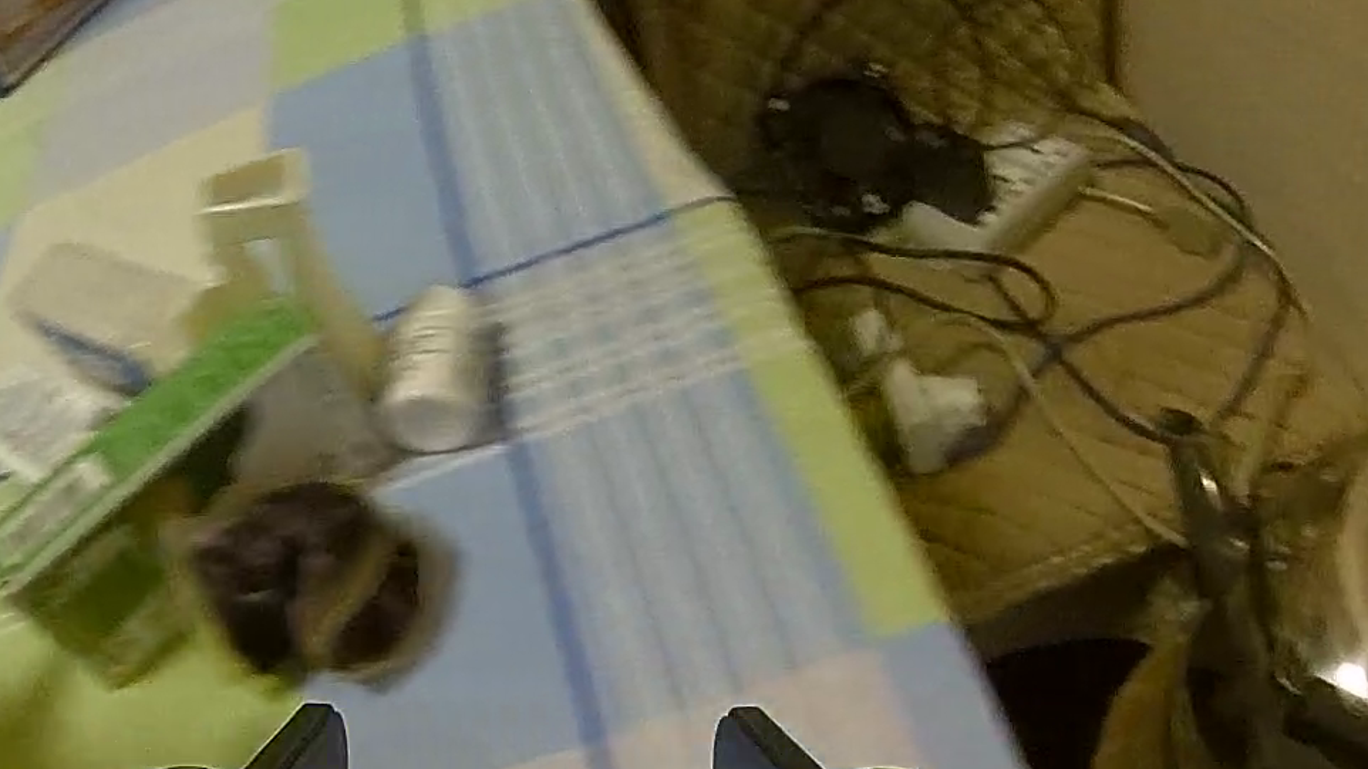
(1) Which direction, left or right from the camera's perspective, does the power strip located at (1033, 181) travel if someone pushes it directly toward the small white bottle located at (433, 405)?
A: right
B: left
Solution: B: left
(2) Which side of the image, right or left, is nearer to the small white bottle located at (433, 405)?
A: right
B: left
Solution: B: left
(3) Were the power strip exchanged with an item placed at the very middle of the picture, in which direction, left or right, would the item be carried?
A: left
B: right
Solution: B: right
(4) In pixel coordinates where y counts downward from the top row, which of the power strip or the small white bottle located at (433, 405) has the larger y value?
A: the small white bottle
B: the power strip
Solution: A: the small white bottle
